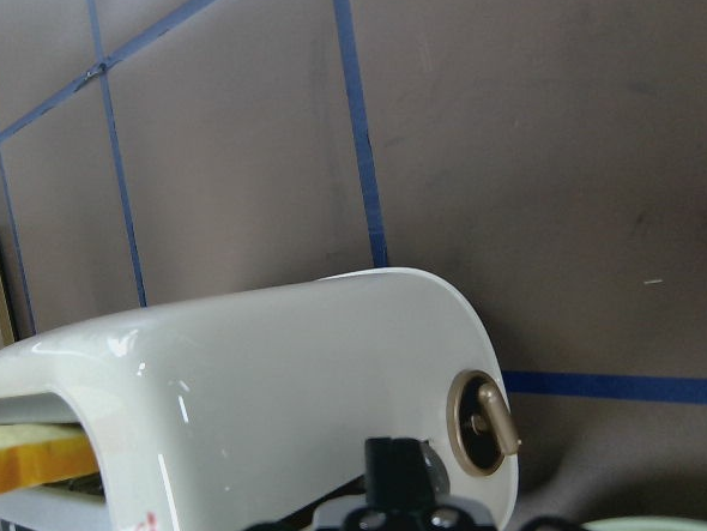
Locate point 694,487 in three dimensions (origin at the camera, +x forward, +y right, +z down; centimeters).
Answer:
(21.0, 13.1, 8.5)

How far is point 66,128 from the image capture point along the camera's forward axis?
491 millimetres

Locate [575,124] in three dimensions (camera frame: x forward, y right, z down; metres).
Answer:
(0.220, 0.088, -0.056)

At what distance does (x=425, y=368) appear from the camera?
7.99 inches

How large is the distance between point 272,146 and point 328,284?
14.7 cm

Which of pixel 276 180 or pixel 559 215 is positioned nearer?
pixel 559 215

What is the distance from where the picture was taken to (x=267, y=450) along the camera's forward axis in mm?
152

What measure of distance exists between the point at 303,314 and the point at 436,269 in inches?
4.06

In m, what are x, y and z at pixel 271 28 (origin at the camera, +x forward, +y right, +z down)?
(0.317, -0.047, -0.135)

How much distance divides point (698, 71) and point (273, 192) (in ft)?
0.729

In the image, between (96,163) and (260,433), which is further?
(96,163)

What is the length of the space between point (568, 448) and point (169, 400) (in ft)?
0.579

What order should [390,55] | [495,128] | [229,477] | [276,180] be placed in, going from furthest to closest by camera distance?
[276,180]
[390,55]
[495,128]
[229,477]

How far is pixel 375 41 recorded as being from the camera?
0.897 ft

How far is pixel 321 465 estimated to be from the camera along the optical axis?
16.0cm

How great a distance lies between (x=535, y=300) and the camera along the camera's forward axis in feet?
0.790

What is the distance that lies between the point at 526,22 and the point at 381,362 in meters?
0.150

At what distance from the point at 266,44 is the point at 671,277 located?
24.3cm

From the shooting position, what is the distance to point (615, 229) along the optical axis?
0.709 feet

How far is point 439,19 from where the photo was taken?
0.250m

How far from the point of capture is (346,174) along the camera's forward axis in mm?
297

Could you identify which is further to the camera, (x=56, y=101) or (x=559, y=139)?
(x=56, y=101)

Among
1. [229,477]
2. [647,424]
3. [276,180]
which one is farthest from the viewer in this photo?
[276,180]
